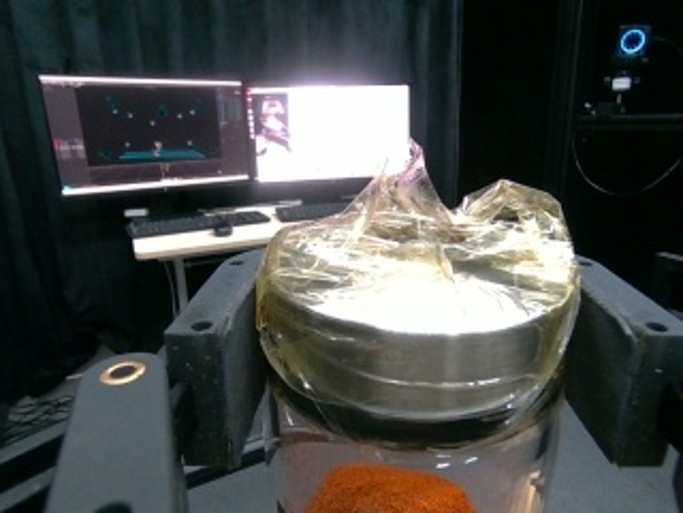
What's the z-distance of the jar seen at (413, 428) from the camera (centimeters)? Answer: 7 cm
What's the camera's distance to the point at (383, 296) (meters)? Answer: 0.07 m
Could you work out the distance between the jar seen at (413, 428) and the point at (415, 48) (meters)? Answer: 2.43 m
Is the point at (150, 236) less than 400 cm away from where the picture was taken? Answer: yes
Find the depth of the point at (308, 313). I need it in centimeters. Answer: 7 cm
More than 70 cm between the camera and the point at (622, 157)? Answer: yes
